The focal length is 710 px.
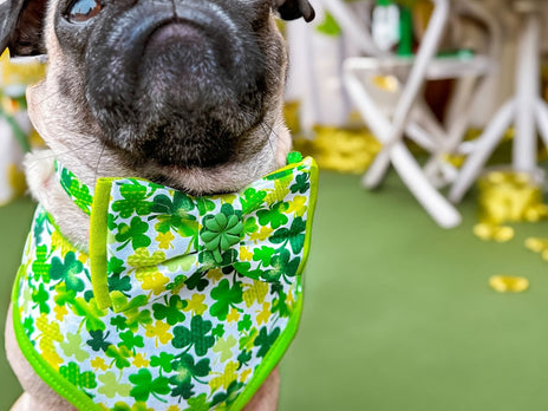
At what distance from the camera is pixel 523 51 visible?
2.70 metres

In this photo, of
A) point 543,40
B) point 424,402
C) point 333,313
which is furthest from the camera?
point 543,40

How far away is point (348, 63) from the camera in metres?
2.88

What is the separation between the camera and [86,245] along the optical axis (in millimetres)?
833

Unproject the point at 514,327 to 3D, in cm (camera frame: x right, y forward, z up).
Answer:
(60, 182, -30)

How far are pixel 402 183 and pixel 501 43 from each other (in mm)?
732

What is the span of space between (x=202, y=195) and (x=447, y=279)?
1435 millimetres

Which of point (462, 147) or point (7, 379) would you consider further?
point (462, 147)

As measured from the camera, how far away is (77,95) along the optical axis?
81 cm

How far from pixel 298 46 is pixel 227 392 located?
358cm

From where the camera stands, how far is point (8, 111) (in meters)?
2.92

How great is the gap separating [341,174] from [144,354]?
2.69 m

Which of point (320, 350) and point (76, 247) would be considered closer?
point (76, 247)

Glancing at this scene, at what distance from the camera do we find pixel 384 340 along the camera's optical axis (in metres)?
1.76

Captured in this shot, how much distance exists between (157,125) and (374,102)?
2.49m

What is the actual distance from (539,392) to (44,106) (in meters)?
1.18

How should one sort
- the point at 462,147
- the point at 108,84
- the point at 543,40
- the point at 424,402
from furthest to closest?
the point at 462,147, the point at 543,40, the point at 424,402, the point at 108,84

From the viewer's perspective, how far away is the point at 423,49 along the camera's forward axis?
8.75 ft

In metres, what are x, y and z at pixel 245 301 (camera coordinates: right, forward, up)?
(-0.04, 0.88, -0.12)

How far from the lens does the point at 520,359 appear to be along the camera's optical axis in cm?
166

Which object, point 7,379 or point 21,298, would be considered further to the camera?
point 7,379

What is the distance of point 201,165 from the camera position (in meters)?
0.82

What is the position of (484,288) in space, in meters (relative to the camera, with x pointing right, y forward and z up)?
(0.60, 2.06, -0.24)
